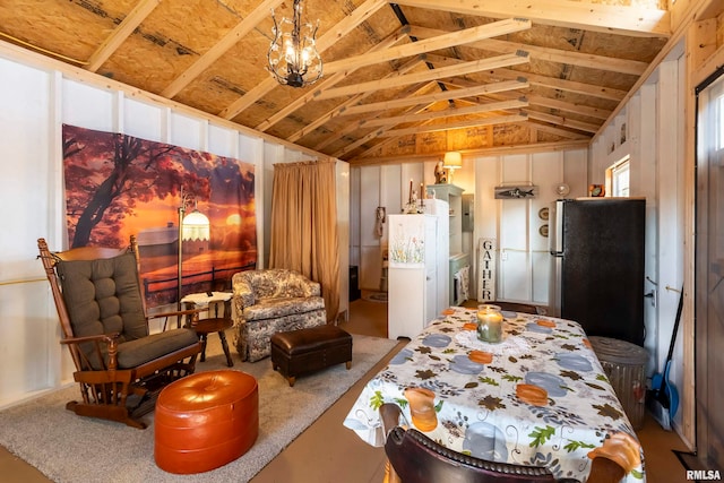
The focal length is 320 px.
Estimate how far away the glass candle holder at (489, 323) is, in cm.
163.6
